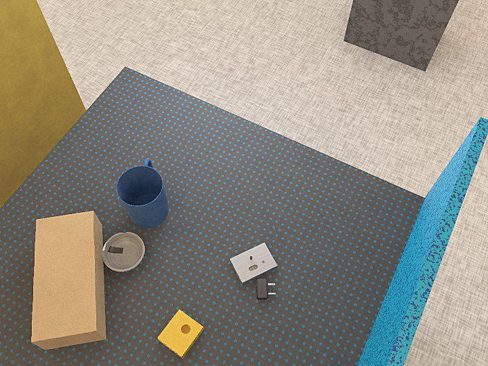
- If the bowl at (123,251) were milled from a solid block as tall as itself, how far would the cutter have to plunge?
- About 2 cm
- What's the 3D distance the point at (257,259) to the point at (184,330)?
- About 20 cm
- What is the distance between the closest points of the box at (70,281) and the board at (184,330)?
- About 10 cm
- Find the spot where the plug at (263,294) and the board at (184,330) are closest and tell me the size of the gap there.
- About 12 cm
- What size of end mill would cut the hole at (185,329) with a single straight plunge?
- About 2 cm
